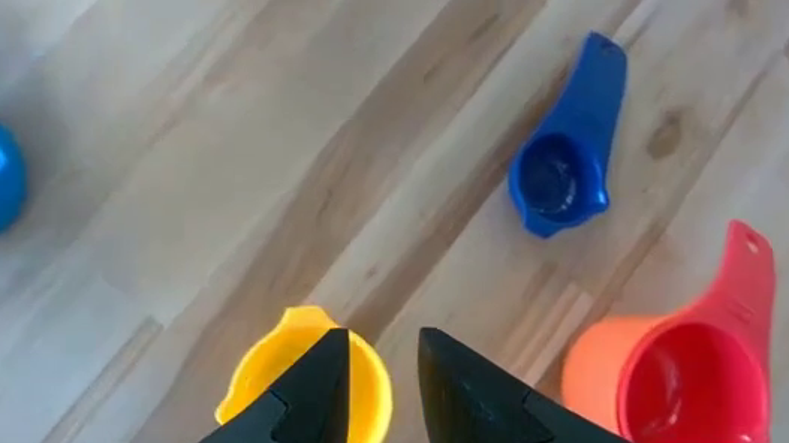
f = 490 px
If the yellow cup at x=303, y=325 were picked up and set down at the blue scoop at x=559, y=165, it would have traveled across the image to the right.
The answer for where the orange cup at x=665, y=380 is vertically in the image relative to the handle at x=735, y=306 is down.
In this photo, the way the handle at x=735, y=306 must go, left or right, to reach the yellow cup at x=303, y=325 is left.
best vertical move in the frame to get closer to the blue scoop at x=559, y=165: up
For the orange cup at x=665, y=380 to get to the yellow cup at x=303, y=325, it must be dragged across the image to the left.
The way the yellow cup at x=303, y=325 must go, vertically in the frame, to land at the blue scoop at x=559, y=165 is up.
